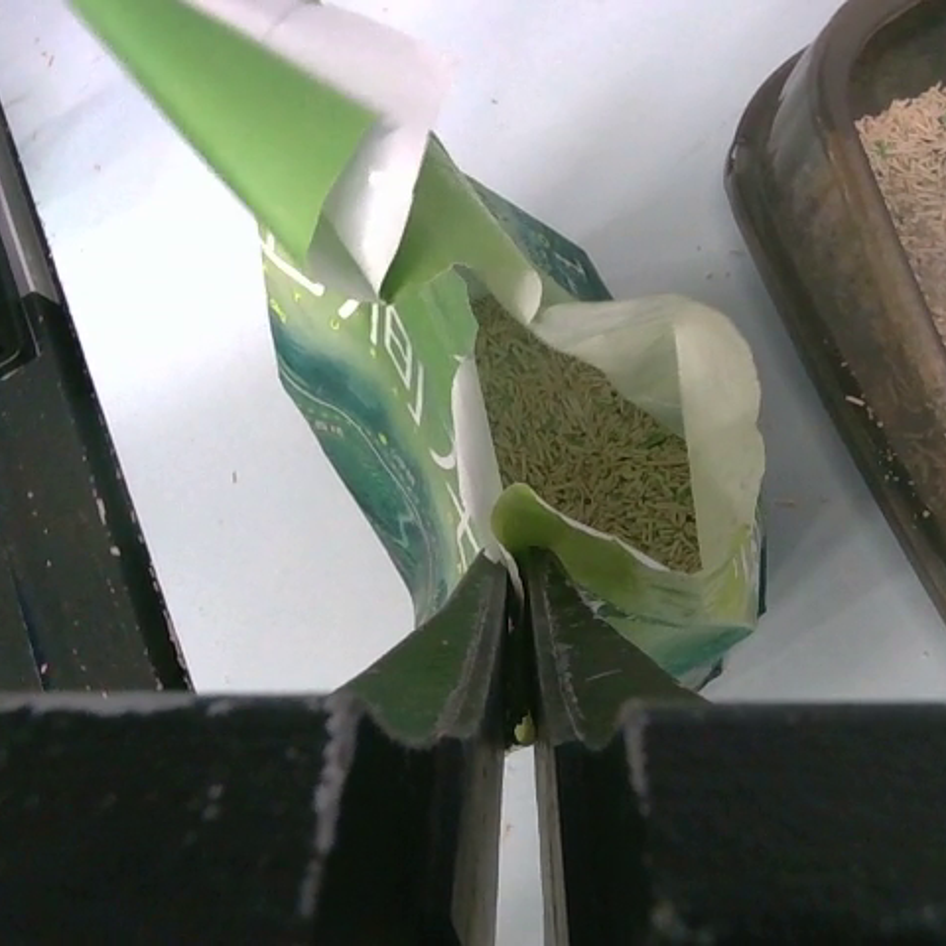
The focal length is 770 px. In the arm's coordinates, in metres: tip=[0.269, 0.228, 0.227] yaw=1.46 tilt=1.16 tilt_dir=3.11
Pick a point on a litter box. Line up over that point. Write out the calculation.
Litter box: pixel (818, 225)
Going straight down, the gripper lands at: (517, 564)
Error right in the image ≈ 0.089 m
Error up in the image ≈ 0.139 m
Image right, in the arm's axes = (cos(yaw), sin(yaw)) = (cos(1.46), sin(1.46)) = (0.111, 0.994)
Image up, in the arm's axes = (-sin(yaw), cos(yaw)) = (-0.994, 0.111)
Move = error right × image right + error up × image up = 0.089 × (0.111, 0.994) + 0.139 × (-0.994, 0.111) = (-0.128, 0.104) m
Goal = tip + move = (0.269, 0.228) + (-0.128, 0.104) = (0.141, 0.332) m
Distance to move = √((-0.128)² + 0.104²) = 0.165 m
Lined up to begin with (within 0.02 m)? 0.165 ≥ 0.02, so no
